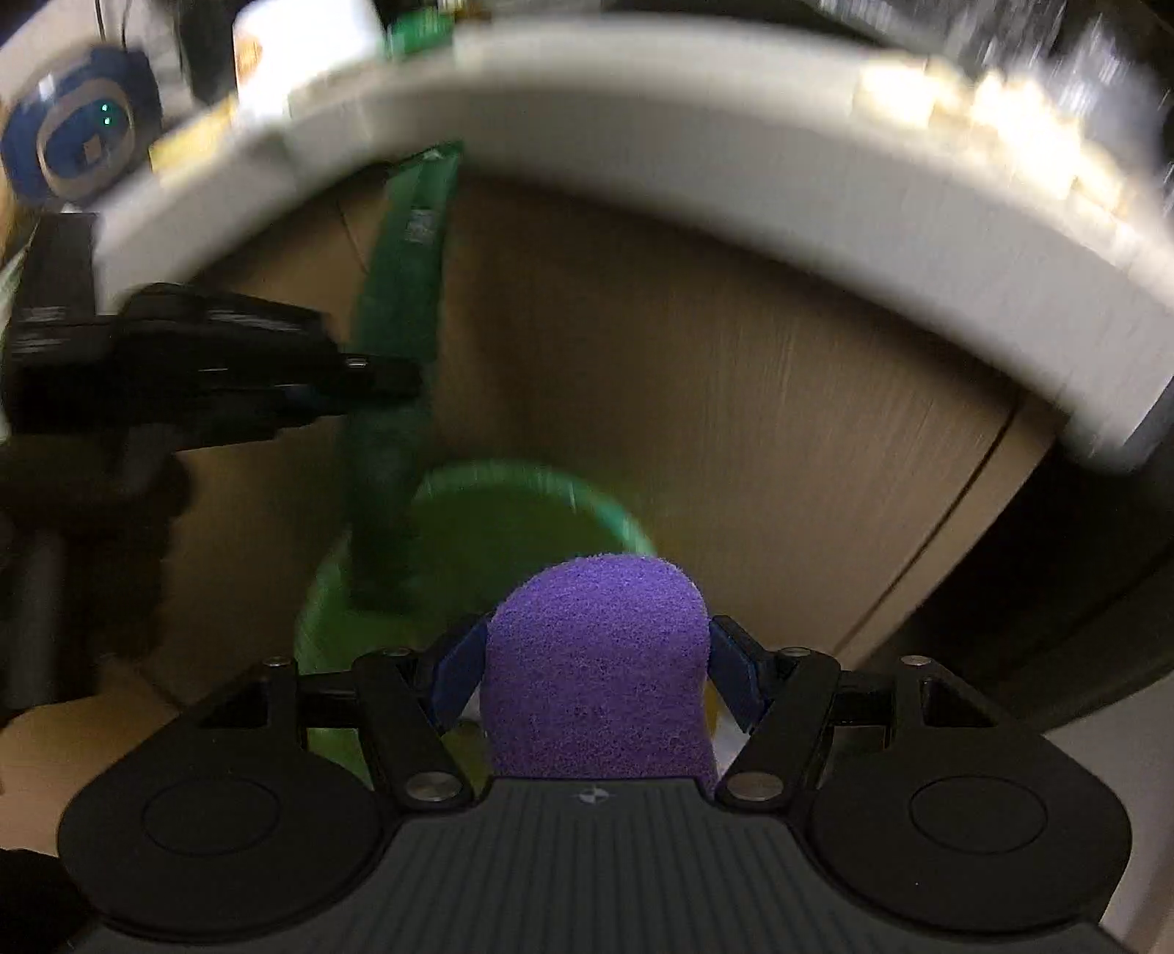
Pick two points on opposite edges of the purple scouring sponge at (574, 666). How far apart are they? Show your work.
Actual size ≈ 5.2 cm
Opposite edges: (485, 661), (707, 674)
Size in pixels = sqrt((707 - 485)^2 + (674 - 661)^2) = 222 px
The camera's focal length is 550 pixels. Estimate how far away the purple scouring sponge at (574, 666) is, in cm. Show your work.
Depth = focal length * actual size / size in pixels = 550 * 5.2 / 222 = 12.9 cm
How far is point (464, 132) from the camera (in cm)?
24.8
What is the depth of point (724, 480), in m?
0.363
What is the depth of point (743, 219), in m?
0.185
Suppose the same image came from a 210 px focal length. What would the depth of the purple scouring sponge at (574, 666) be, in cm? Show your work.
Depth = focal length * actual size / size in pixels = 210 * 5.2 / 222 = 4.9 cm
